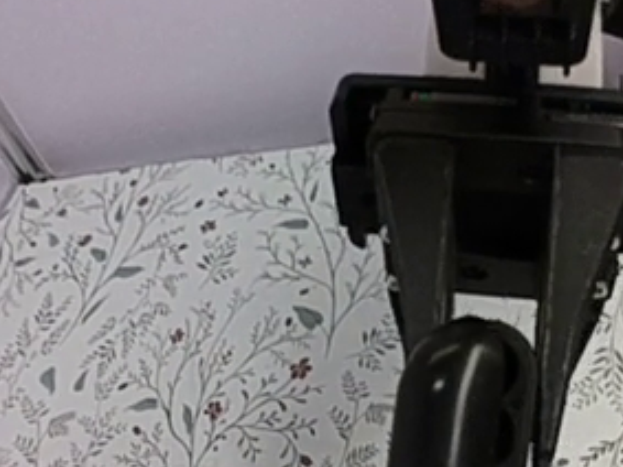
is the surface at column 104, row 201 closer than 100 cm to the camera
yes
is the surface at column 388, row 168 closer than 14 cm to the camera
no
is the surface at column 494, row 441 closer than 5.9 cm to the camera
no
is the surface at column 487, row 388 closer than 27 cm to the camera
yes
